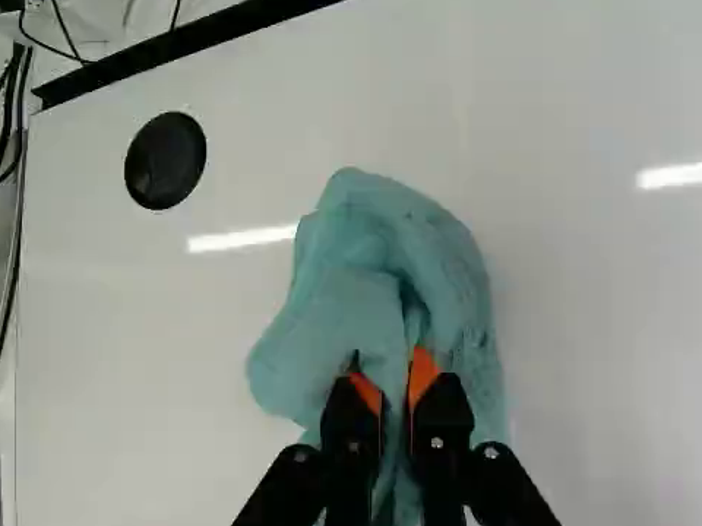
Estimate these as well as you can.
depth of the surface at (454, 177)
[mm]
243

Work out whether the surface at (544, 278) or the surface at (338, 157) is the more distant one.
surface at (338, 157)

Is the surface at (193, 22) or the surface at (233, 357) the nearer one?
surface at (233, 357)

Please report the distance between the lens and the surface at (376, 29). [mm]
290

